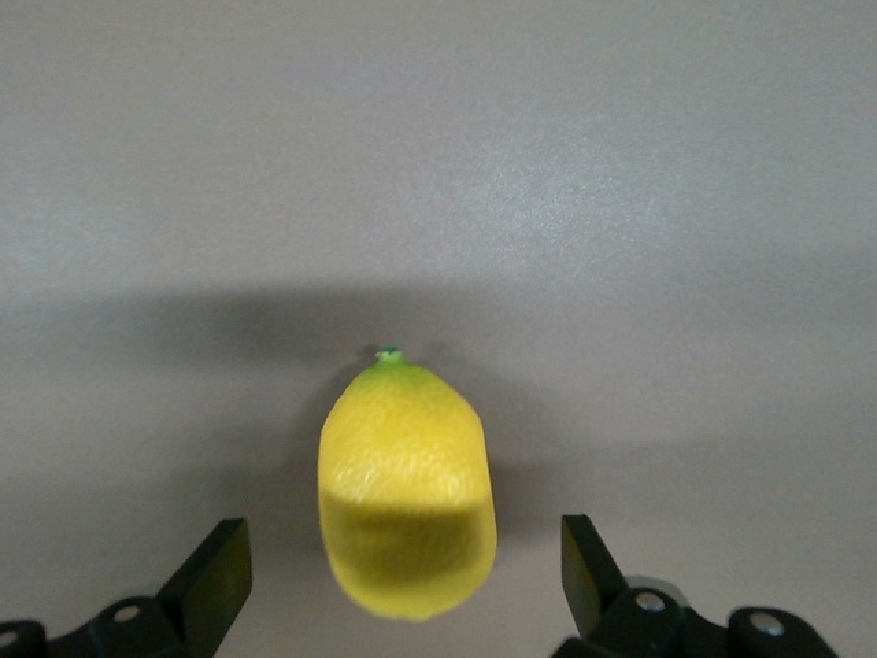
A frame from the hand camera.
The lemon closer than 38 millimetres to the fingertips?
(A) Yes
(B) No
A
